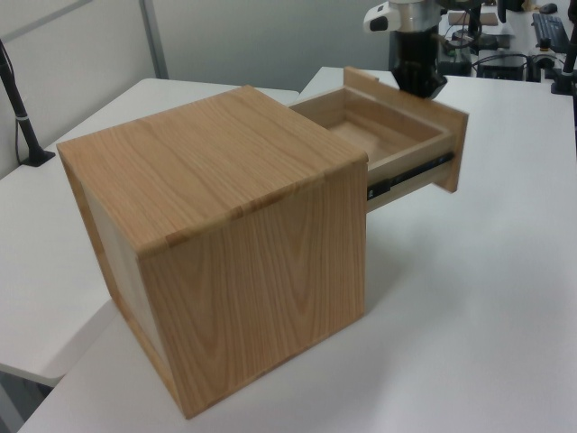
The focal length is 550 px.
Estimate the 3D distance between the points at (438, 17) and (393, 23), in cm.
7.6
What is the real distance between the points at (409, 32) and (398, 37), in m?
0.022
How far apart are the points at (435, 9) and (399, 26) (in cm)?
6.3
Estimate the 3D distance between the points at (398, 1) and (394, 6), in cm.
1.4
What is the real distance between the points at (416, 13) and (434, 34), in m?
0.058
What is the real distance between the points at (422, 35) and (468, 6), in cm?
13.5
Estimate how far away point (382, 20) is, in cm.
94.1
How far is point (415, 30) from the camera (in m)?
0.929
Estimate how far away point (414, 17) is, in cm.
91.6
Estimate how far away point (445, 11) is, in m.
0.937
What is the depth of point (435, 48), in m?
0.965
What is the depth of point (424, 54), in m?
0.960
